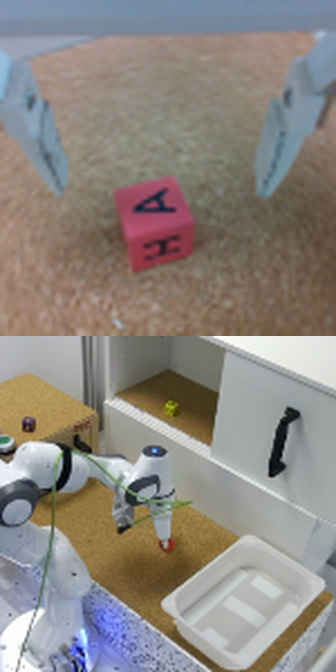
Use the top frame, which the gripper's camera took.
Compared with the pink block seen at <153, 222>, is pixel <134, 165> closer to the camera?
Nope
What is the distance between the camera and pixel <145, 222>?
Approximately 20.1 cm
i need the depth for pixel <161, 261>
Approximately 22.2 cm
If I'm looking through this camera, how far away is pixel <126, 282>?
Approximately 22.0 cm
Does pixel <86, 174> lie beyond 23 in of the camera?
Nope
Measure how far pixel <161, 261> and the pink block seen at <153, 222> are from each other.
Approximately 3.1 cm
